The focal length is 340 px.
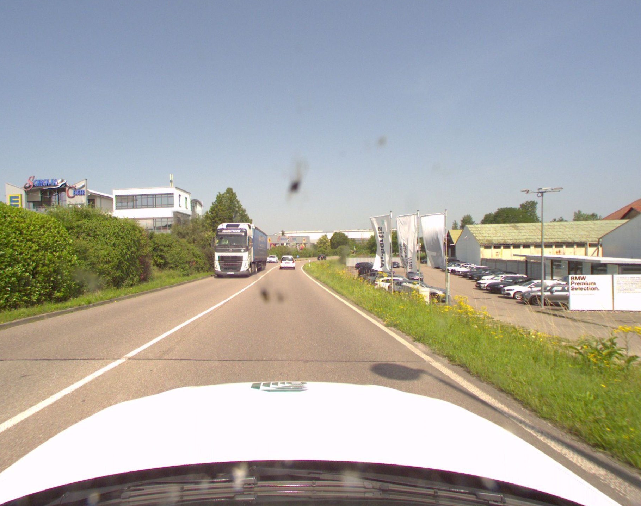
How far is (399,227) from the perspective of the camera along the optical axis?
23.0m

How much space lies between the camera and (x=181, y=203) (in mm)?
60631

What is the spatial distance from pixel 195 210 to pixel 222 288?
65.3 meters

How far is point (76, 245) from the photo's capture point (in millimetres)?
11229

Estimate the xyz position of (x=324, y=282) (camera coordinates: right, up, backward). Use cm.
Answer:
(5, -161, -1904)

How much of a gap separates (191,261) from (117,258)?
10.9 metres

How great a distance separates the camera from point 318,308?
9.84 metres

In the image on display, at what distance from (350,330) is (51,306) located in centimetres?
854

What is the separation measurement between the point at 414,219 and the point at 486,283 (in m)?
16.5

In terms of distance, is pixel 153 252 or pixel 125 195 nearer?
pixel 153 252

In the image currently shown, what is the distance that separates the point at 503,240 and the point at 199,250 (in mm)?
51511

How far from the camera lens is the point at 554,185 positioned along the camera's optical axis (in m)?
23.5

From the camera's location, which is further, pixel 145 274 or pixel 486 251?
pixel 486 251

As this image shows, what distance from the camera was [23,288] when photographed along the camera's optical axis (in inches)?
329

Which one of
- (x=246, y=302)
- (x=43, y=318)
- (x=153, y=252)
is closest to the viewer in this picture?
(x=43, y=318)

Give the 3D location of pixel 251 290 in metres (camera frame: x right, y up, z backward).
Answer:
(-3.17, -1.64, -14.86)

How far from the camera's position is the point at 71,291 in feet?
33.2

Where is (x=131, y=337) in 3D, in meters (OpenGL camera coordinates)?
(-3.69, -1.62, -6.20)

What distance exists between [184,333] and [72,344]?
1987 millimetres

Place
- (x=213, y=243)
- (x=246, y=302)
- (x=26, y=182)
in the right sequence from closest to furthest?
(x=246, y=302) → (x=213, y=243) → (x=26, y=182)

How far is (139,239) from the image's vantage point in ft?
49.9

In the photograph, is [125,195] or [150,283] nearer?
[150,283]

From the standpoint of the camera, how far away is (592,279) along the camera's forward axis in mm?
22111
